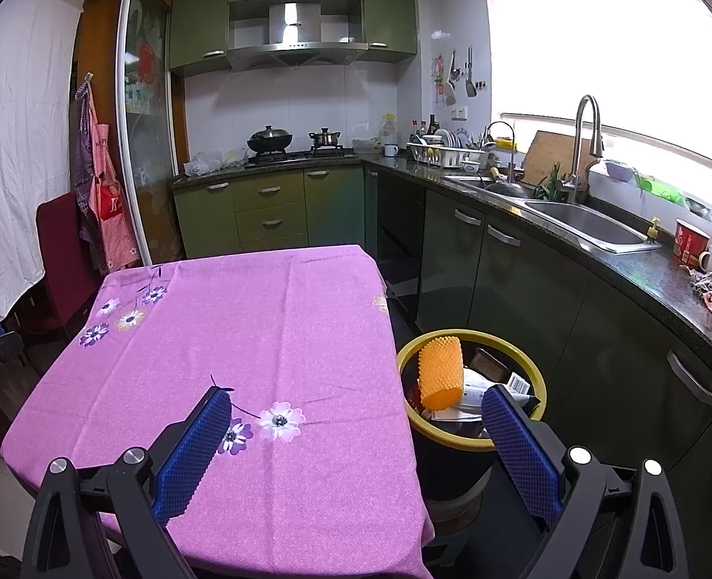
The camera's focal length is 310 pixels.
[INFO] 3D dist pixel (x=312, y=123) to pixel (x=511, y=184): 1.70 m.
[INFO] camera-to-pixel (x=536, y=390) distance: 0.38 m.
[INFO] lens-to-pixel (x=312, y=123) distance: 2.18 m.
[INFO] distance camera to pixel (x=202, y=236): 1.88 m.
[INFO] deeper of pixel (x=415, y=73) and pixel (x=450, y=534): Pixel (x=415, y=73).
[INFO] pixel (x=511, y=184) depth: 1.08 m.
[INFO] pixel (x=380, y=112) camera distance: 2.27 m.
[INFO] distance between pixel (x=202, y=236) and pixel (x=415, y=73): 1.93 m.
